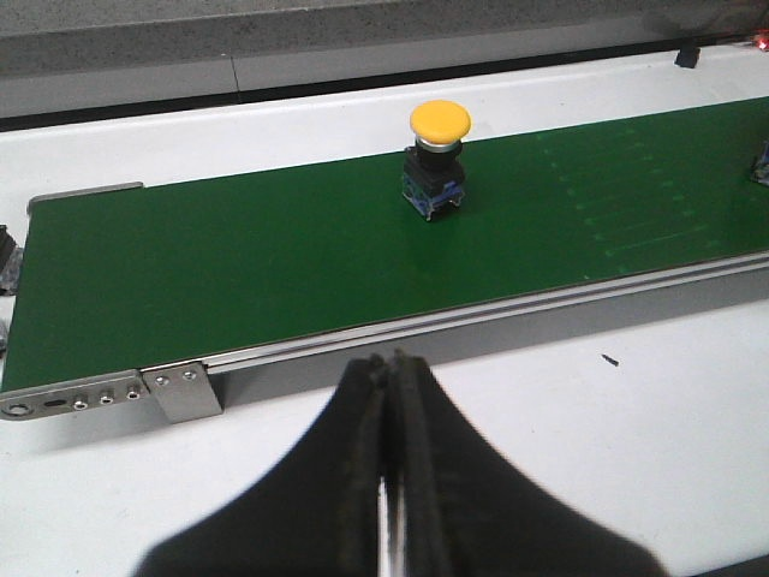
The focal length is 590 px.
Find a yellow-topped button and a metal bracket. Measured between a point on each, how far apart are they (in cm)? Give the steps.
Yellow-topped button: pixel (439, 120), depth: about 36.1 cm
Metal bracket: pixel (183, 391), depth: about 35.8 cm
Offset across the image: about 22.6 cm
Depth offset = 36.1 - 35.8 = 0.3 cm
Distance = sqrt(offset across the image^2 + depth offset^2) = sqrt(22.6^2 + 0.3^2) = 22.6 cm
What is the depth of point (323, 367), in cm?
41.7
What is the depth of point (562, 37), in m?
0.631
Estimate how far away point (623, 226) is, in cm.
40.9
